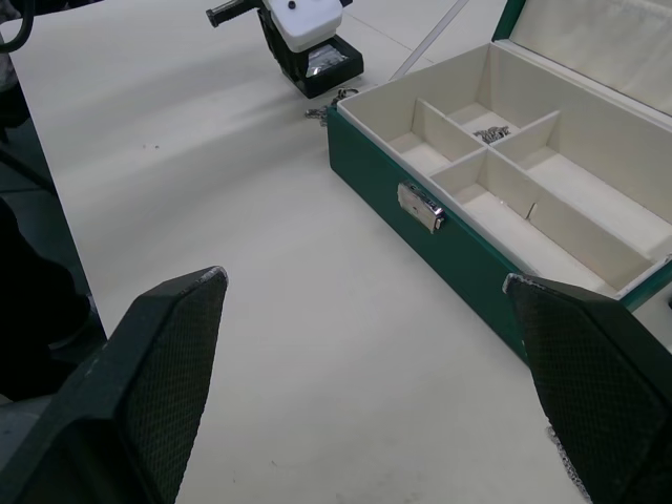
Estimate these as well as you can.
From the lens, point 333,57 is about 0.40 m away.
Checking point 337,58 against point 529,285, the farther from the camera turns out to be point 337,58.
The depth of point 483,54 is 0.35 m.
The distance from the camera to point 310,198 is 0.31 m.
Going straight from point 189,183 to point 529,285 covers 0.29 m.
